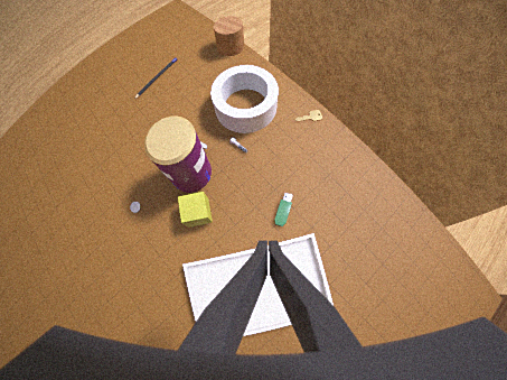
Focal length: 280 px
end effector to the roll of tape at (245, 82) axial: 0.314 m.
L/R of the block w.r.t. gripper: Left.
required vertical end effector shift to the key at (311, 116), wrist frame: Up: 0.132 m.
